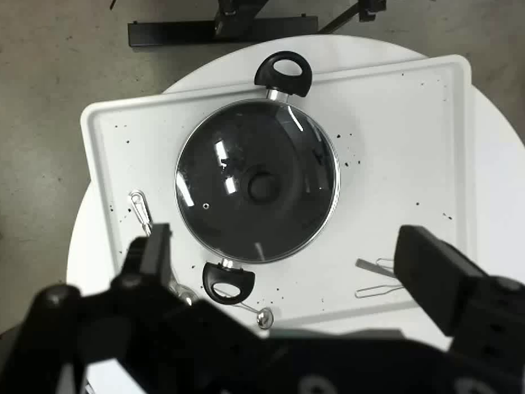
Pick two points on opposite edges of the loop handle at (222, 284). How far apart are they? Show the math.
Physical size ≈ 8.1 cm
Edge pixels: (202, 280), (251, 290)
Size in the image = sqrt((251 - 202)^2 + (290 - 280)^2) = 50 px
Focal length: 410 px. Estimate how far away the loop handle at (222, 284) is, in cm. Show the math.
Distance from the camera = focal length * physical size / size in the image = 410 * 8.1 / 50 = 66.4 cm
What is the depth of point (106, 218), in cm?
72.3
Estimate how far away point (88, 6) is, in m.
1.43
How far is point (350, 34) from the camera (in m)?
1.46
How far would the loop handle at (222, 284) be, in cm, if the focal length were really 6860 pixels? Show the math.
Distance from the camera = focal length * physical size / size in the image = 6860 * 8.1 / 50 = 1111.3 cm
